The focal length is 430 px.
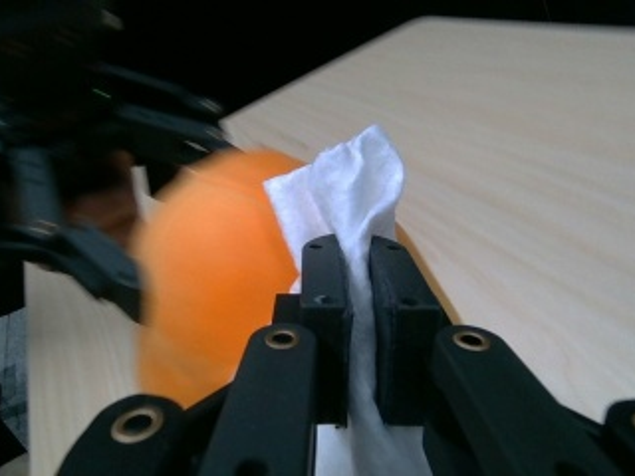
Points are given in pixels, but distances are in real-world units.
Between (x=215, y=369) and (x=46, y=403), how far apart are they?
224mm

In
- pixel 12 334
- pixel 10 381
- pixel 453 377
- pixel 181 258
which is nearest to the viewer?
pixel 453 377

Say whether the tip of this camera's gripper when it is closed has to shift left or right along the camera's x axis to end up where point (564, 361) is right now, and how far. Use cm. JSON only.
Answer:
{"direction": "right", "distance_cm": 10.6}

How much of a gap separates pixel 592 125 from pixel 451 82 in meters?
0.160

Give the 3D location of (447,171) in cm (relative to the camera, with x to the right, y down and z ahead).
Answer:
(9.9, -5.1, 33.3)

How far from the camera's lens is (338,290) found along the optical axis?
0.079 m

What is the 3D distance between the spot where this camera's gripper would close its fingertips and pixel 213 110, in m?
0.124

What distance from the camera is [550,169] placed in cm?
30.2

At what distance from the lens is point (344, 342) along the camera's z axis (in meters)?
0.075

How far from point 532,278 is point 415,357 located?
0.624 ft

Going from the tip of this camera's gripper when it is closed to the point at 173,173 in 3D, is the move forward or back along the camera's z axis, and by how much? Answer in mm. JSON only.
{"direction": "forward", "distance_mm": 96}

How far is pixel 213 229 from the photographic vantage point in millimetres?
118

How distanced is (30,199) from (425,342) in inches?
5.68

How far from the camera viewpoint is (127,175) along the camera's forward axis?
21.2 cm

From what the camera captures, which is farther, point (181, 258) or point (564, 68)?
point (564, 68)

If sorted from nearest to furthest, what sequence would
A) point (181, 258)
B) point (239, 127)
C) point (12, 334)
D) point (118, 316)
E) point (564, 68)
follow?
point (181, 258) < point (118, 316) < point (564, 68) < point (239, 127) < point (12, 334)

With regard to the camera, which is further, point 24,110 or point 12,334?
point 12,334

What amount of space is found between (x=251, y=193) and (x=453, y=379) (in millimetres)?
90

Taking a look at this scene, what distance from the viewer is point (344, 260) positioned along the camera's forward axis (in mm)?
97

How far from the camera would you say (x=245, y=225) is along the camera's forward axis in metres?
0.121

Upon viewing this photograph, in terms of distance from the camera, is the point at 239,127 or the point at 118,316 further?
the point at 239,127

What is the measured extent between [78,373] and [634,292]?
1.063ft

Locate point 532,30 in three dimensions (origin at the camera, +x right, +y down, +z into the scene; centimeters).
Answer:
(24.3, -23.5, 49.0)

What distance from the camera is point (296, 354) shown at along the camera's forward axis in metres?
0.065

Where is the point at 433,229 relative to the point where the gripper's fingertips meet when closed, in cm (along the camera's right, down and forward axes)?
(7.1, -1.2, 17.6)

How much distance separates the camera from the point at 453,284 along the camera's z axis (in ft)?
0.816

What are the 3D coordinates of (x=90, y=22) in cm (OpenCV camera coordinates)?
(-9.4, -8.9, 17.4)
